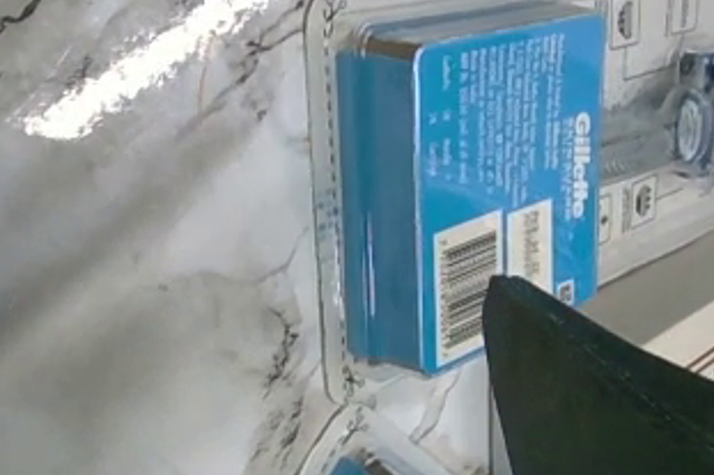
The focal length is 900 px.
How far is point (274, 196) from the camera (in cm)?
20.4
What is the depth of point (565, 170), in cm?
23.4
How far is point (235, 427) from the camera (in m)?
0.210
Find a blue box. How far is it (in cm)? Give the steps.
Position in the image: (467, 113)
Edges: (469, 14), (481, 351)
Span in pixels = √((481 - 469)² + (351 - 14)²) = 337 px
Real span ≈ 8.3 cm
Distance = focal length · real span / span in pixels = 900 · 8.3 / 337 = 22.2 cm
